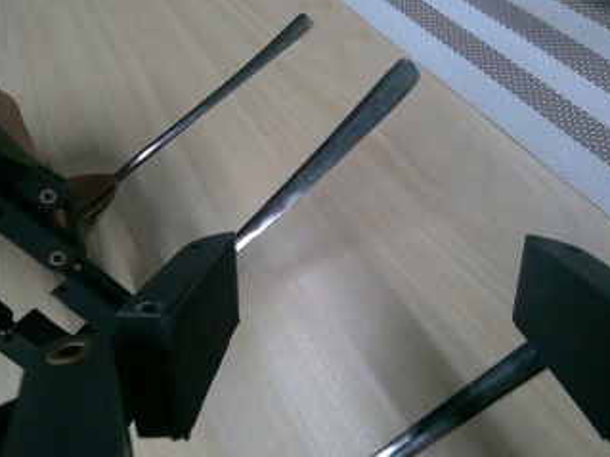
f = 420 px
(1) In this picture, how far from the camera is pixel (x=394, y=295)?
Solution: 15.2 centimetres
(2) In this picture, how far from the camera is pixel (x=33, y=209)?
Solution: 15.4 centimetres
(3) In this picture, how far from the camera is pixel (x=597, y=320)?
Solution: 6.8 centimetres
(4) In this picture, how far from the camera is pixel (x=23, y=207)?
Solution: 15.1 centimetres
